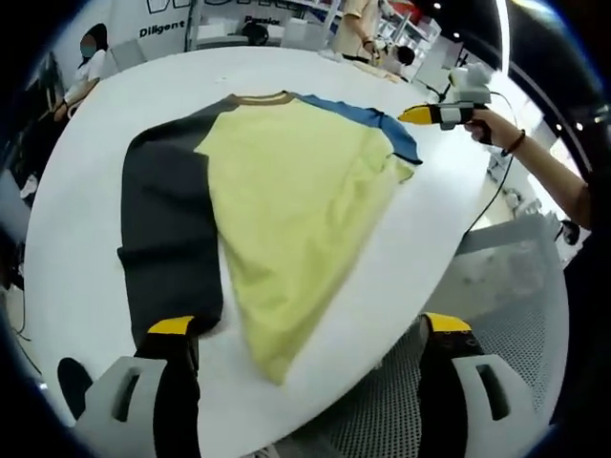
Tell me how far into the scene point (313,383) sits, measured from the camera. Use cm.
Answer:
About 13 centimeters.
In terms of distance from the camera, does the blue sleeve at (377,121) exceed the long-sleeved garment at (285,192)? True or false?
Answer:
True.
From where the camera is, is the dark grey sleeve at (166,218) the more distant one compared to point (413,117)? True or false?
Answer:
False.
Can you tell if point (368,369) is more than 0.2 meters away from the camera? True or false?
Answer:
False.
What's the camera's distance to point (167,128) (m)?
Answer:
Somewhere near 0.20 meters.
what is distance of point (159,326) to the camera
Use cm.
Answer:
7 centimeters, roughly.
